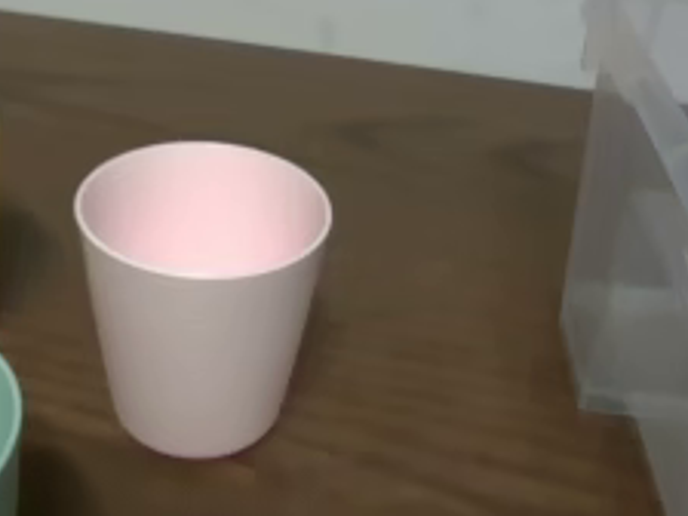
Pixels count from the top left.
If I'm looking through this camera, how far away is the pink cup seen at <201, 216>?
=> about 34.2cm
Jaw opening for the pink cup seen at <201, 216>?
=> about 6.7cm
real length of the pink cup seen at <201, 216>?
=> about 10.1cm
